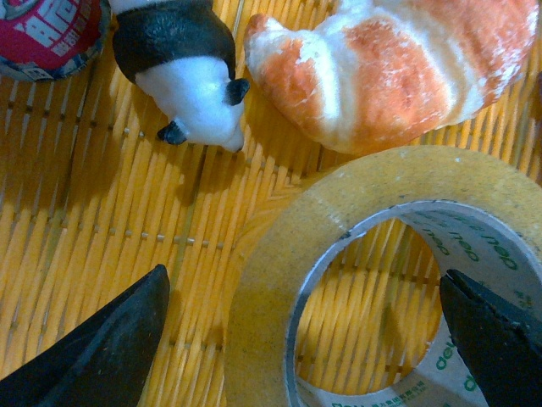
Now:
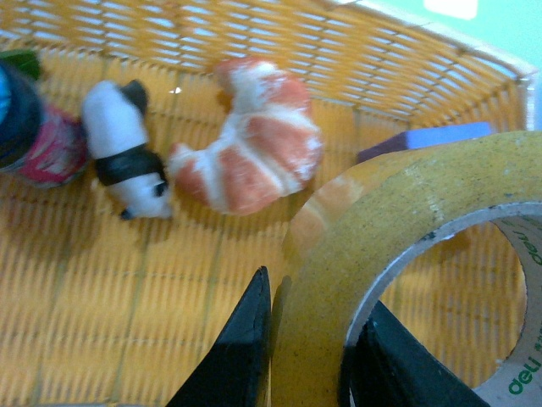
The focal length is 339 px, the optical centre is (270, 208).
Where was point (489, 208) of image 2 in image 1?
moved
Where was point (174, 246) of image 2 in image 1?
[240, 199]
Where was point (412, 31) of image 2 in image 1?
out of view
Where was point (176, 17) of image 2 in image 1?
out of view
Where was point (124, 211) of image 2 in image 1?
[168, 128]
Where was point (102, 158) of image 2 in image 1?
[127, 10]
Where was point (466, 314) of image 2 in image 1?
out of view
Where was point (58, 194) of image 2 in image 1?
[52, 97]
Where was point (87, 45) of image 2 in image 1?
out of view
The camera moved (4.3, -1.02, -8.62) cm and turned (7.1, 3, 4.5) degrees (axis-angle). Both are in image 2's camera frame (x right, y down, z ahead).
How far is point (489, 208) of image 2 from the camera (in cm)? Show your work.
Match in image 1: it moved, so can't triangulate
Depth ≈ 6.9 cm
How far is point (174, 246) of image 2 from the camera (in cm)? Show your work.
Match in image 1: (240, 199)
Lens distortion: small
With the camera's turn undone = (240, 199) rotated by (-7.1, -3, -4.5) degrees = (223, 244)
Disparity in x = 223 - 174 = 49 px
Pixels from centre = 223 - 270 = -47 px
Depth = (focal length · move right - pixels from centre · move ahead) / disparity = (339 · 4.3 - (-47) · (-8.62)) / 49 = (1457.7 - 405.14) / 49 = 1052.56 / 49 = 21.5 cm
